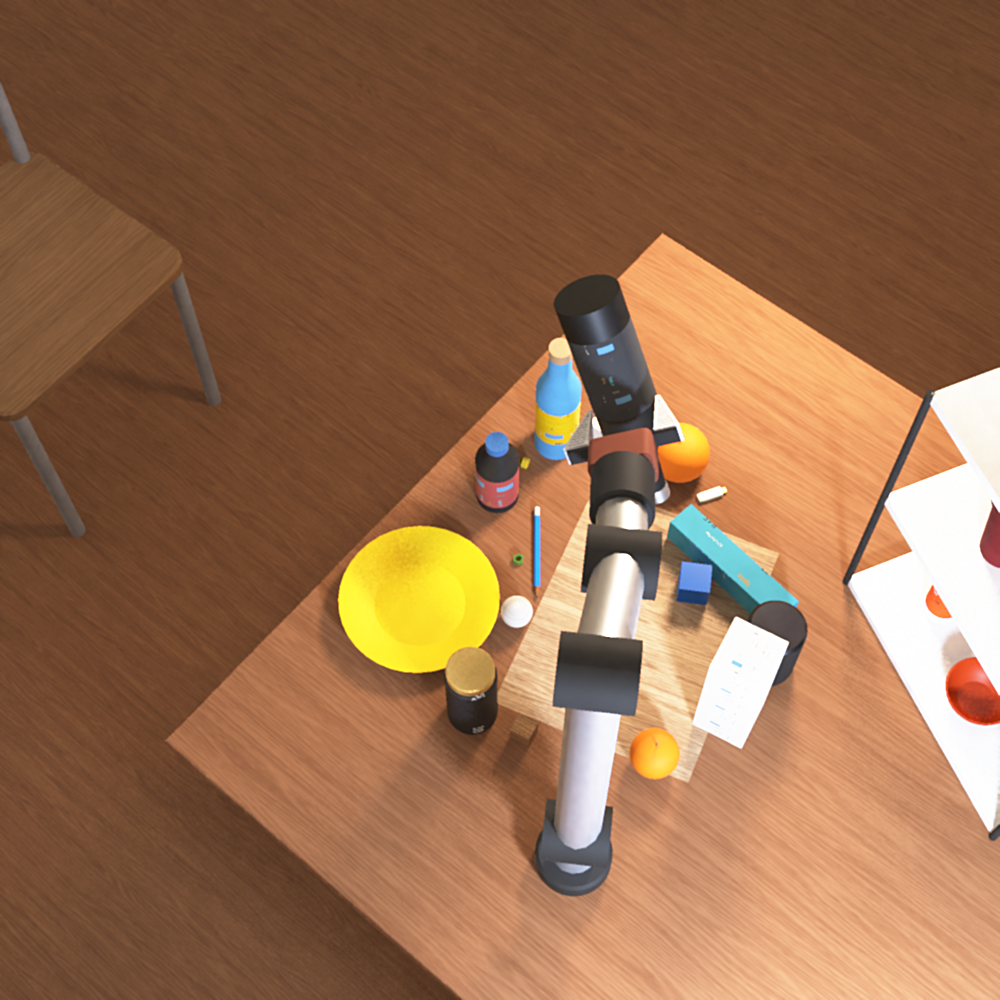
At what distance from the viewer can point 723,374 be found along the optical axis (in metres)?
2.199

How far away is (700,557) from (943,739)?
38.1 cm

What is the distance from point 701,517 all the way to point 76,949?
1.352 metres

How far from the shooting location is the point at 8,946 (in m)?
2.610

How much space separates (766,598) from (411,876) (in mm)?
569

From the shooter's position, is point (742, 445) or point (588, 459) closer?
point (588, 459)

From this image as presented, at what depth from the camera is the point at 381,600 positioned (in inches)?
79.88

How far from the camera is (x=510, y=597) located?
78.70 inches

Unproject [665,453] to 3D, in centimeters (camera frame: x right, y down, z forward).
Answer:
(22.1, -6.2, 206.2)

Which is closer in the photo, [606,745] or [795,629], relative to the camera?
[606,745]

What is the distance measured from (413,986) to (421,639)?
854mm

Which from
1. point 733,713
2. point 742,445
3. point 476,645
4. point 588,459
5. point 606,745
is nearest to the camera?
point 606,745

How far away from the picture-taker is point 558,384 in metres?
1.988

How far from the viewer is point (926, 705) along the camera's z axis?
1.946 meters

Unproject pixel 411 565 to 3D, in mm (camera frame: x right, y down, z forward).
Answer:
(-118, 87, 2053)

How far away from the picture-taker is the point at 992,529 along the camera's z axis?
1733 millimetres

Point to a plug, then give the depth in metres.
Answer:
(711,494), 2.098 metres

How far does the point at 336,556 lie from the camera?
9.703 ft

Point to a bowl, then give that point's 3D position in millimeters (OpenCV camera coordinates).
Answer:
(972, 693), at (597, 244, 1949)
